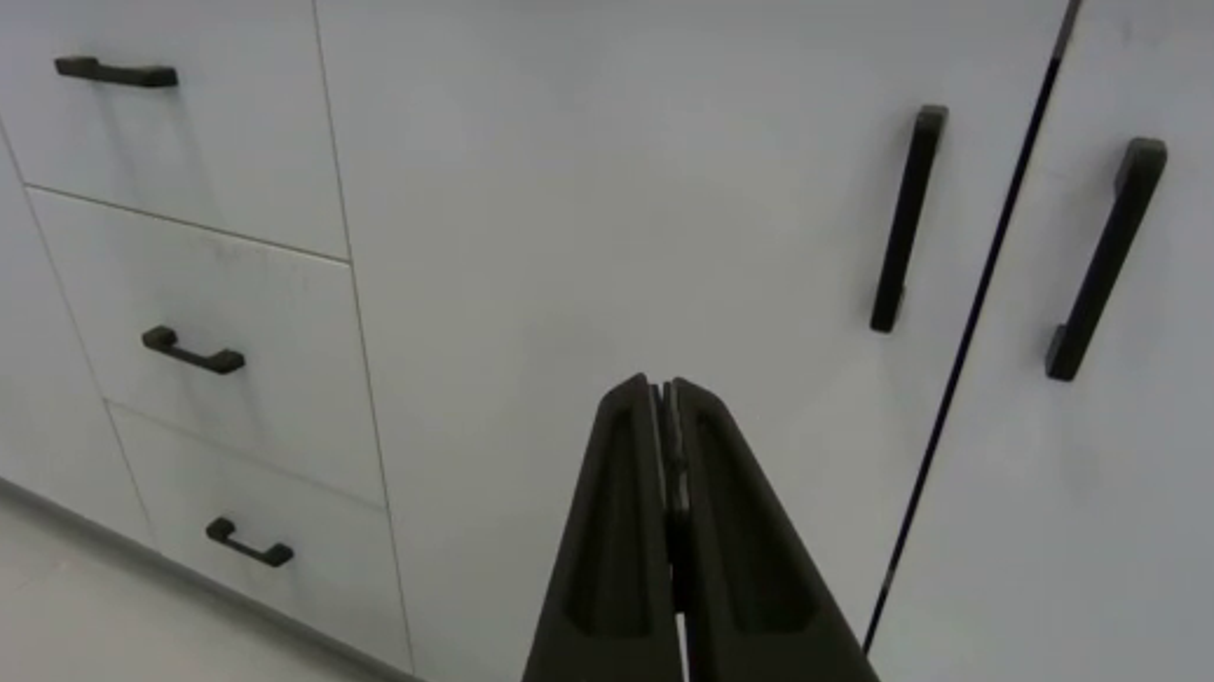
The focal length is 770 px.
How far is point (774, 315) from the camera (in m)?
0.420
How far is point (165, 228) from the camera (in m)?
0.607
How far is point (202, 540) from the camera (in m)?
0.836
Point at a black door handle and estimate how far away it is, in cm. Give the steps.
Position in the image: (1144, 155)
Edge pixels: (1059, 379), (1152, 138)
Size in pixels = √((1152 − 1059)² + (379 − 138)²) = 258 px
Actual size ≈ 10.3 cm
Distance = focal length × actual size / size in pixels = 770 × 10.3 / 258 = 30.7 cm
